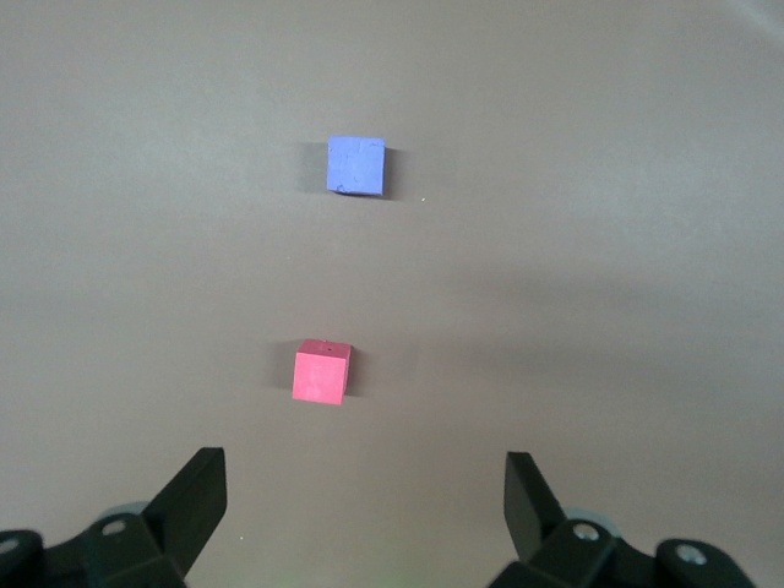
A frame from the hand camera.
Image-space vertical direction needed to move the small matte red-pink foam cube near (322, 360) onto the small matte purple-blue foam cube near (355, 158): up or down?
up
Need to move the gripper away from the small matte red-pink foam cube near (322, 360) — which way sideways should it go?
right
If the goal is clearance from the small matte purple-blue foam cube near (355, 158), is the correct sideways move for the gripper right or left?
right
